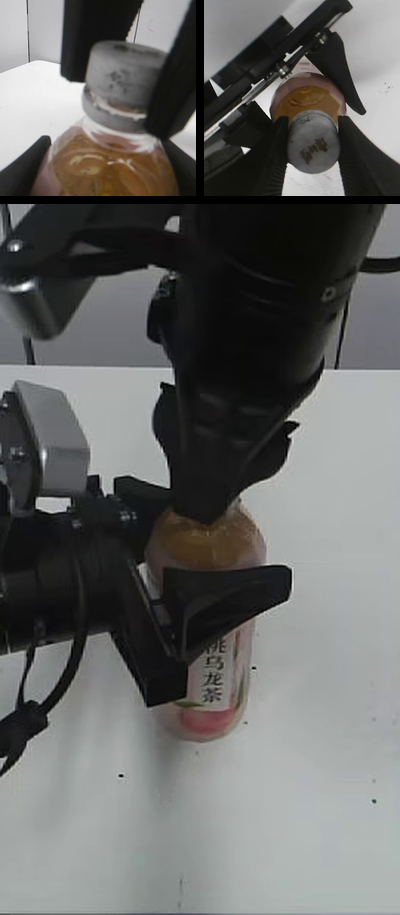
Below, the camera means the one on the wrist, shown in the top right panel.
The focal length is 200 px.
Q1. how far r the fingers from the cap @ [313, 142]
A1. ~22 mm.

